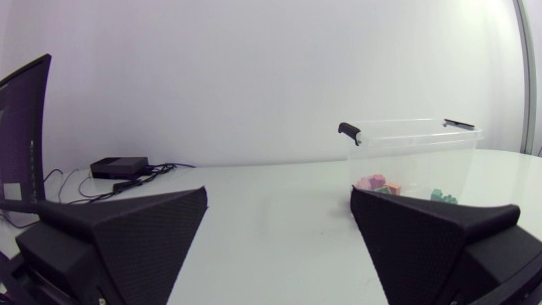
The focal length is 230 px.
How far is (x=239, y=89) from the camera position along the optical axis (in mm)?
751

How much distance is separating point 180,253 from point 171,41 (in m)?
0.84

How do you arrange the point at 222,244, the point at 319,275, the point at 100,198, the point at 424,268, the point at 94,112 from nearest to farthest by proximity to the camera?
the point at 424,268 < the point at 319,275 < the point at 222,244 < the point at 100,198 < the point at 94,112

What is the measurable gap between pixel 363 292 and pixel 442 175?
0.26 meters

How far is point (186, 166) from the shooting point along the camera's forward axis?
2.728 feet

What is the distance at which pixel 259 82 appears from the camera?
0.74m

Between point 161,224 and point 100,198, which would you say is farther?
point 100,198

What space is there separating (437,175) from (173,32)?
0.90 meters

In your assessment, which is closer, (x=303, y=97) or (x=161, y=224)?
(x=161, y=224)

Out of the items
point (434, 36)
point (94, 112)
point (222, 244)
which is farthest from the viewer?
point (94, 112)

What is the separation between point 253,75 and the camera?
2.421 ft

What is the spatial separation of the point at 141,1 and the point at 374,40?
92.9 centimetres

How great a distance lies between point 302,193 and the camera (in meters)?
0.56

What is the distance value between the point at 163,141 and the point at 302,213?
2.014 ft

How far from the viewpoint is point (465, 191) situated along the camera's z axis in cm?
42.2

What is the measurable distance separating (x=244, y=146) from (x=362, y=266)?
593 millimetres

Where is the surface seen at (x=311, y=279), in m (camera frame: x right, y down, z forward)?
(0.055, 0.181, 0.285)

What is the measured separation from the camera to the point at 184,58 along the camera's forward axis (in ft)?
2.39

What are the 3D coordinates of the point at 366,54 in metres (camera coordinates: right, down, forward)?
(0.338, -0.341, 0.702)

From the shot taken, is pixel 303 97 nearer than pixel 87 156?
Yes

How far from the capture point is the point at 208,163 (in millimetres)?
827

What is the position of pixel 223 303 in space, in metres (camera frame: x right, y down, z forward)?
(-0.063, 0.198, 0.247)

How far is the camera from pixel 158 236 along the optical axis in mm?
63
